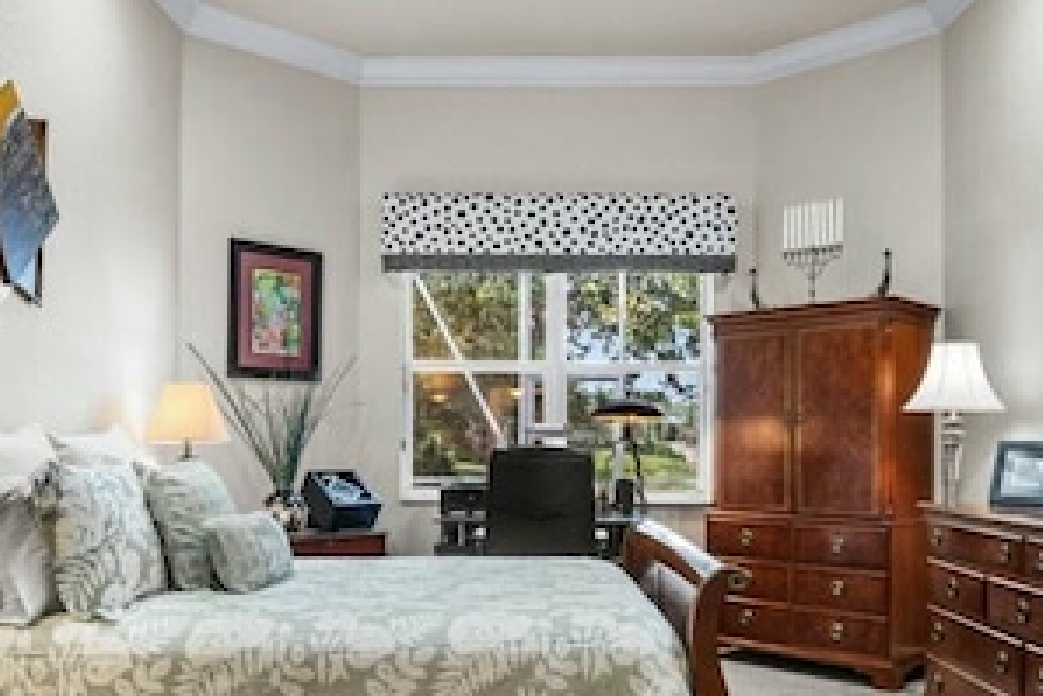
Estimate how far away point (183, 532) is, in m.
2.92
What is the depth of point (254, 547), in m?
2.87
